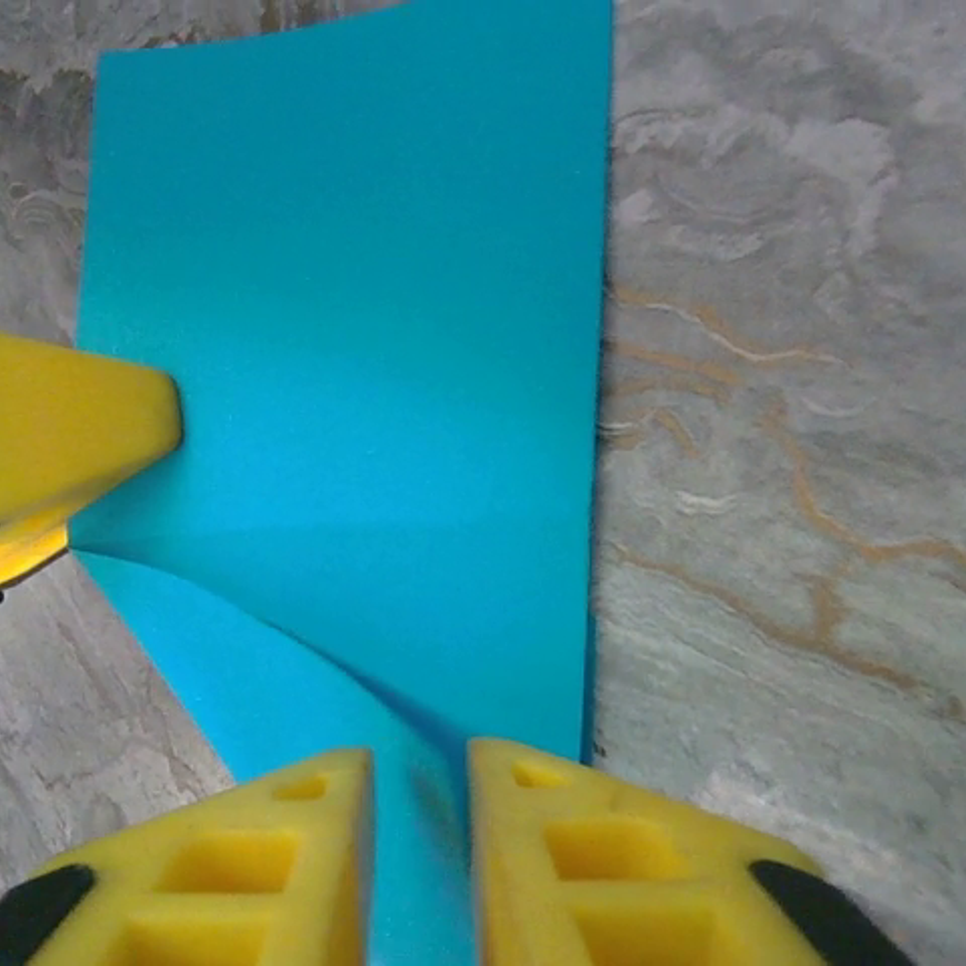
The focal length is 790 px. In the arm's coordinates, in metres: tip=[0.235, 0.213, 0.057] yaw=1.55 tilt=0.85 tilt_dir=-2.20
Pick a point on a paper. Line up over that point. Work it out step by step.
Paper: pixel (345, 216)
Where the gripper would land: (595, 709)
Gap right in the image ≈ -0.043 m
Gap up in the image ≈ 0.084 m
Image right, in the arm's axes = (cos(yaw), sin(yaw)) = (cos(1.55), sin(1.55)) = (0.021, 1.000)
Image up, in the arm's axes = (-sin(yaw), cos(yaw)) = (-1.000, 0.021)
Move = gap right · image right + gap up · image up = -0.043 · (0.021, 1.000) + 0.084 · (-1.000, 0.021) = (-0.085, -0.041) m
New position = tip + move = (0.235, 0.213) + (-0.085, -0.041) = (0.150, 0.172) m
Length of the move = √((-0.085)² + (-0.041)²) = 0.094 m
Lined up to begin with (within 0.02 m)? 0.094 ≥ 0.02, so no
